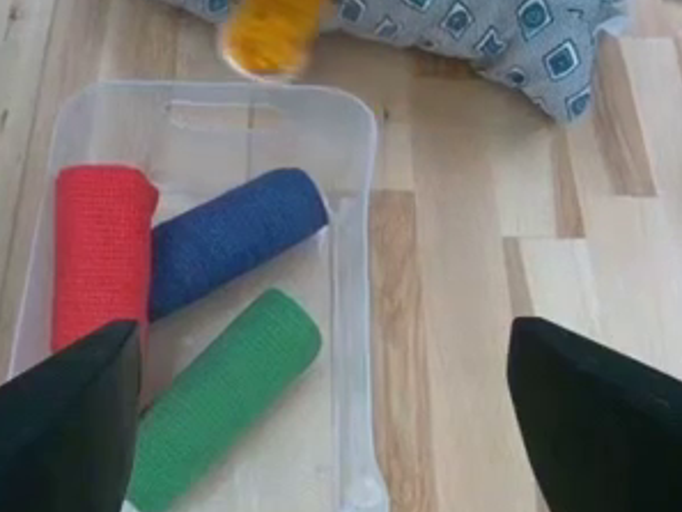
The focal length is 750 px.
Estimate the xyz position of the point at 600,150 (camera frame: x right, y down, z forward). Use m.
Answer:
(0.144, -0.060, 0.430)

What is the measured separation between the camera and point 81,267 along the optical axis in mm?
288

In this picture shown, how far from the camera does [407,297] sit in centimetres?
38.1

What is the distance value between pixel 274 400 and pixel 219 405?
4.4cm

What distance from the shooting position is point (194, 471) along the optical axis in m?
0.31

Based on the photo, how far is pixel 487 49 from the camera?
396mm

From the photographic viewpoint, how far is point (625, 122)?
1.442ft

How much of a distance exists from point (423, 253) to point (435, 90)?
0.11m

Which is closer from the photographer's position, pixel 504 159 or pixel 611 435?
pixel 611 435

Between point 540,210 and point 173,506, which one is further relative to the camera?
point 540,210

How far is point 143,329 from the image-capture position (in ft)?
0.99

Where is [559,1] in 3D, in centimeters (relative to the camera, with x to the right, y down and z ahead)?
(10.4, -12.3, 36.4)

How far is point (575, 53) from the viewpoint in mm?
379

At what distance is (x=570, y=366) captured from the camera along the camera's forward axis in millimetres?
93

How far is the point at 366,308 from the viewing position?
0.37 m

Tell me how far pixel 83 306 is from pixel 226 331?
0.220 feet

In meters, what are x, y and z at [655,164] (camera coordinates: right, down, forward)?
(0.174, -0.052, 0.430)

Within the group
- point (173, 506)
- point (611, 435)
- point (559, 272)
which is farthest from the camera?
point (559, 272)

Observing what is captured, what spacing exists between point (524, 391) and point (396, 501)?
0.25m

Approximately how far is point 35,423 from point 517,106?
40.3 cm

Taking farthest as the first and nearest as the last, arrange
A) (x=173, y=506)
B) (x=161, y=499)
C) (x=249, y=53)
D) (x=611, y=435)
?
(x=249, y=53) → (x=173, y=506) → (x=161, y=499) → (x=611, y=435)

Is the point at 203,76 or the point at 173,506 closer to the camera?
the point at 173,506
